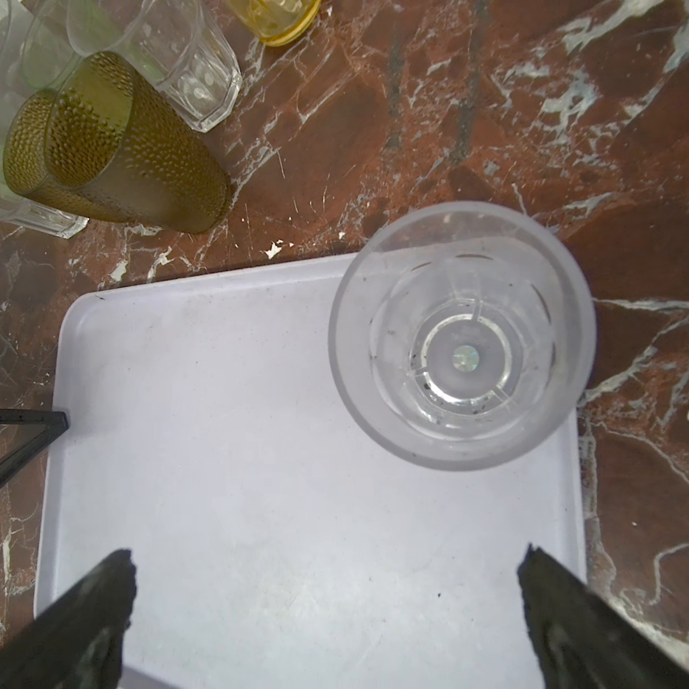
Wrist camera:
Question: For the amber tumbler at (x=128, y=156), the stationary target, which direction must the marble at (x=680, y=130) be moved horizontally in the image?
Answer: left

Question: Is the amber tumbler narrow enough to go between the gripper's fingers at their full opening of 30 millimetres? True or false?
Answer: false

